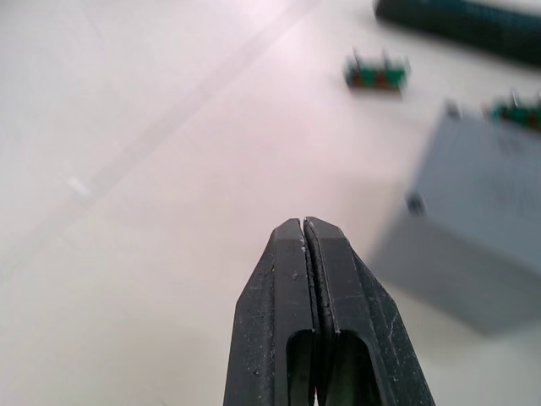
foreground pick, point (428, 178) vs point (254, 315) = point (254, 315)
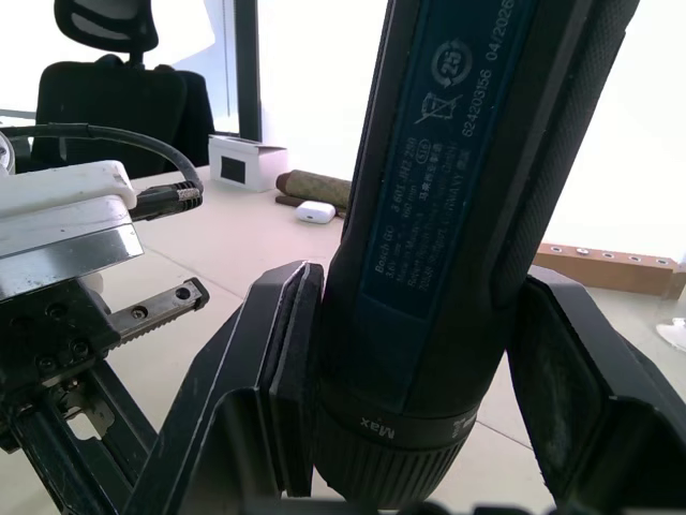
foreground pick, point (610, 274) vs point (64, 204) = point (64, 204)
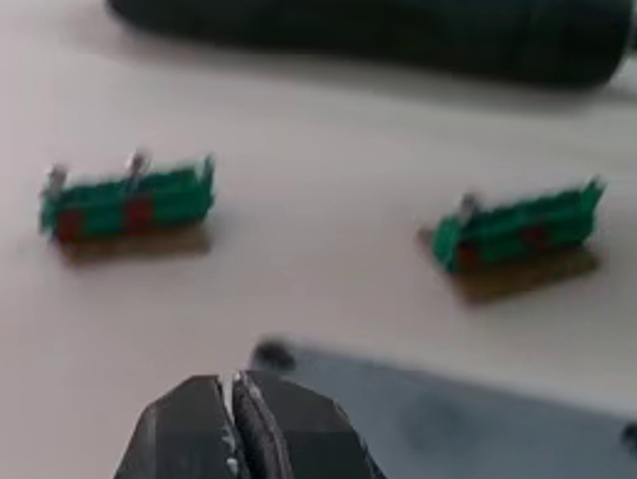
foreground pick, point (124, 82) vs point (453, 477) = point (453, 477)
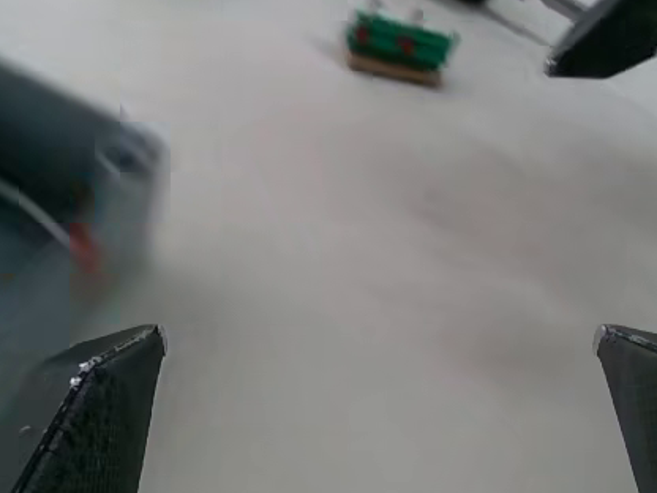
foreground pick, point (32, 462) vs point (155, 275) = point (32, 462)
